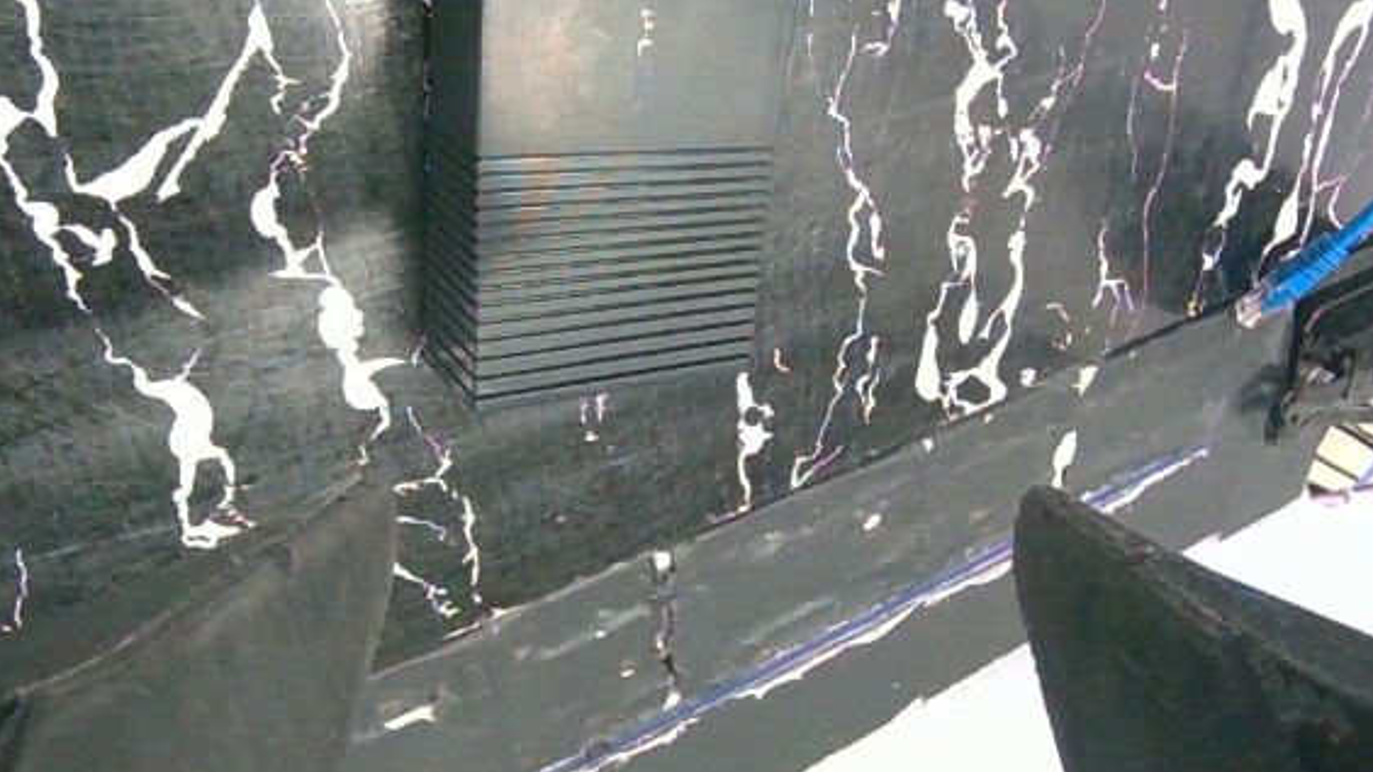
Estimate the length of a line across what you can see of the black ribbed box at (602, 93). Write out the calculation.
Physical size ≈ 6.8 cm
Opposite edges: (429, 89), (779, 98)
Size in pixels = √((779 − 429)² + (98 − 89)²) = 350 px
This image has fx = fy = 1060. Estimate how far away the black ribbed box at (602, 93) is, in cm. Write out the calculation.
Depth = focal length × physical size ÷ size in pixels = 1060 × 6.8 ÷ 350 = 20.6 cm
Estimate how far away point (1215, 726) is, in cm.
9.0
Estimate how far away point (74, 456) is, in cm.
19.3
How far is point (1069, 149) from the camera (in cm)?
30.9
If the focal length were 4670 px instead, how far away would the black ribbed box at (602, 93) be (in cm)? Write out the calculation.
Depth = focal length × physical size ÷ size in pixels = 4670 × 6.8 ÷ 350 = 90.7 cm
